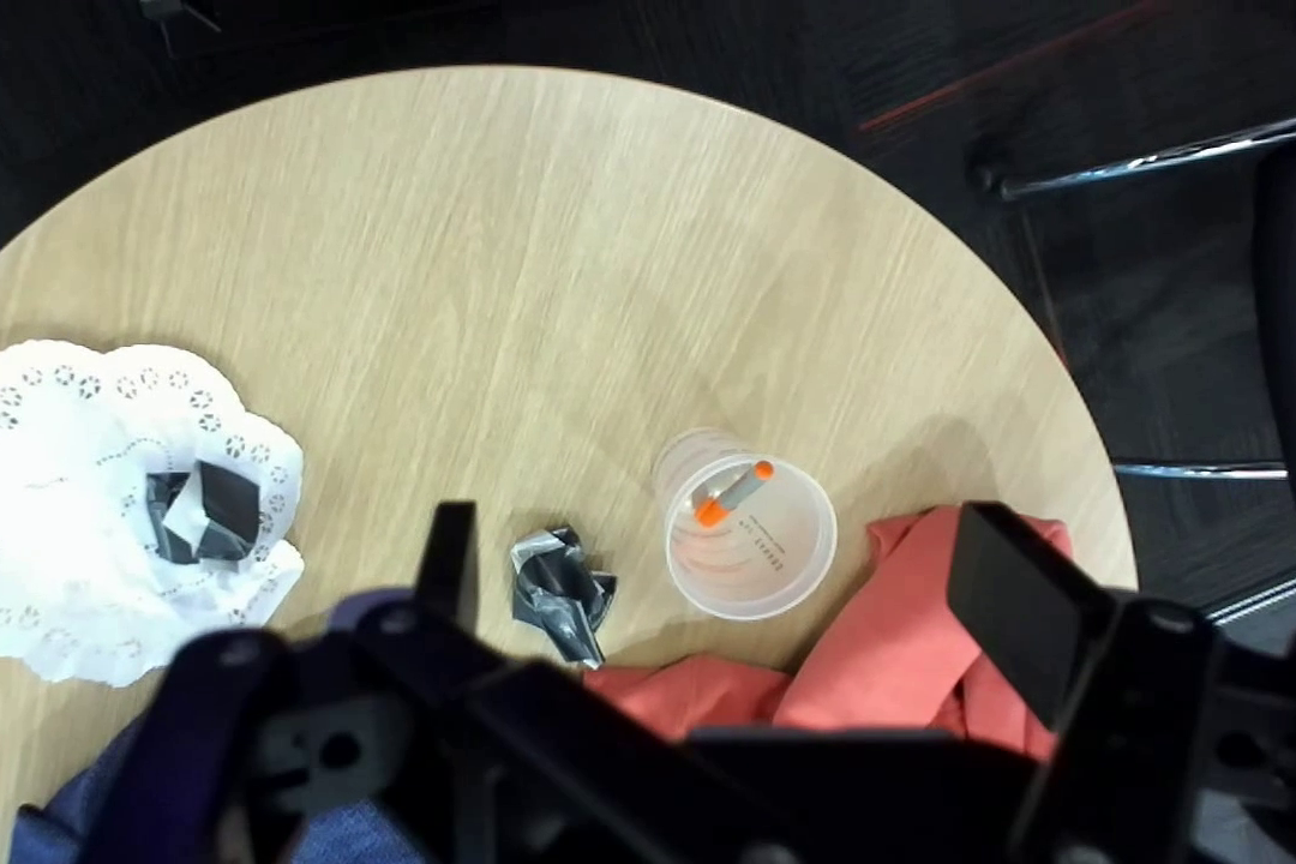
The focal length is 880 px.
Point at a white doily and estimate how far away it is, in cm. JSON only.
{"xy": [48, 503], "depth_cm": 53.6}
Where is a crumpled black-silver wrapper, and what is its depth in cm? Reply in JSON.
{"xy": [561, 589], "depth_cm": 54.4}
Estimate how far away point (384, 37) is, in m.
1.182
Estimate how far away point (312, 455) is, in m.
0.549
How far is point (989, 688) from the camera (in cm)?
55.7
